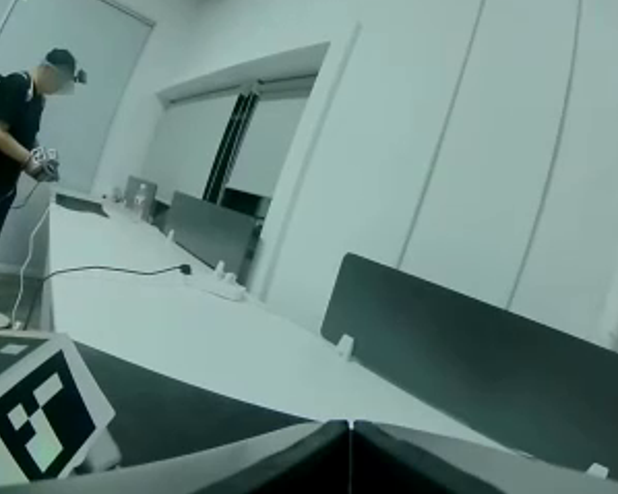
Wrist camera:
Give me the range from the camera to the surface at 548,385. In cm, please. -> 48.1
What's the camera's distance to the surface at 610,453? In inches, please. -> 14.5
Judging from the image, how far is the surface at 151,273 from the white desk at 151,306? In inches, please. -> 11.2
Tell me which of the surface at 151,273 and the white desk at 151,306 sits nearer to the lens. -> white desk at 151,306
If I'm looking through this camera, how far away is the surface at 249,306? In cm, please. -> 104.3
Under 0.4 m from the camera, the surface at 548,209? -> no
